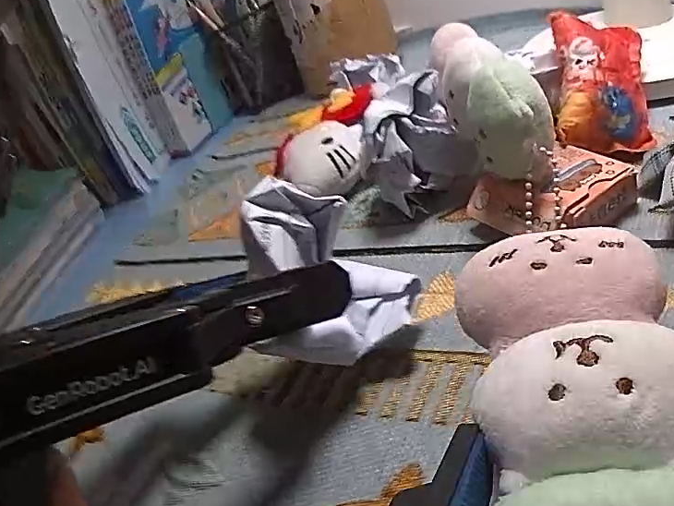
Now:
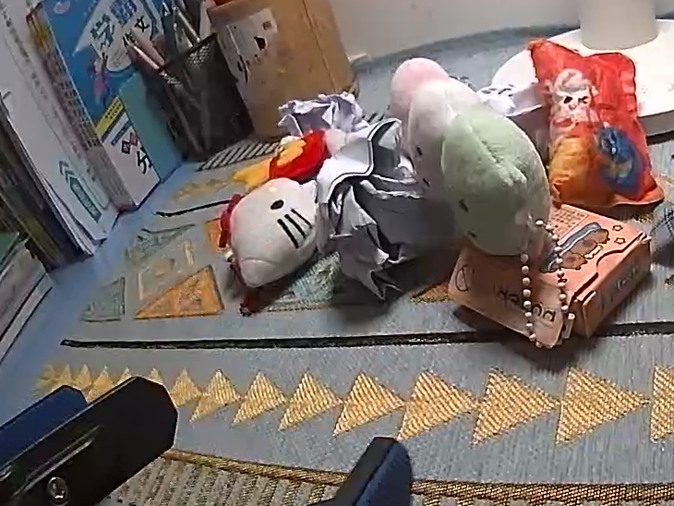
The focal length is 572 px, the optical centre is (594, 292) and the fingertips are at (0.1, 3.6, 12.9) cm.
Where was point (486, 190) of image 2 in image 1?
[500, 120]
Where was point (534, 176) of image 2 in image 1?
[540, 113]
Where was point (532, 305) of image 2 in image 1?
[532, 216]
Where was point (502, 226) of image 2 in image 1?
[512, 153]
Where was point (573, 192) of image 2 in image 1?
[577, 136]
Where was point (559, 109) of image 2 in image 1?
[570, 69]
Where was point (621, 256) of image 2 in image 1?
[610, 183]
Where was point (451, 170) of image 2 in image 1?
[474, 106]
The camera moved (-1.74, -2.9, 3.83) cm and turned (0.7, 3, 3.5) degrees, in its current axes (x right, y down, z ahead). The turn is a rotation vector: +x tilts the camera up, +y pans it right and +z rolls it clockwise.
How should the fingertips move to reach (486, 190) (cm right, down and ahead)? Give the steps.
Same point in image 1: (500, 120)
Lens distortion: too large to triangulate
Depth by eye ≈ 16.6 cm
Right of the camera = (x - centre x) × depth / focal length = (486 - 594) × 16.6 / 572 = -3.1 cm
Down from the camera = (y - centre y) × depth / focal length = (190 - 292) × 16.6 / 572 = -3.0 cm
From the fingertips = (right, down, depth) - fingertips = (-3.1, -3.0, 16.6) - (0.1, 3.6, 12.9) = (-3.2, -6.6, 3.7) cm
If I closed now, would that point be between the fingertips? no
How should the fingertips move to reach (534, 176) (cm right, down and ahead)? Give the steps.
Same point in image 1: (540, 113)
Lens distortion: too large to triangulate
Depth by eye ≈ 17.1 cm
Right of the camera = (x - centre x) × depth / focal length = (534 - 594) × 17.1 / 572 = -1.8 cm
Down from the camera = (y - centre y) × depth / focal length = (176 - 292) × 17.1 / 572 = -3.5 cm
From the fingertips = (right, down, depth) - fingertips = (-1.8, -3.5, 17.1) - (0.1, 3.6, 12.9) = (-1.9, -7.1, 4.2) cm
If I closed now, would that point be between the fingertips? no
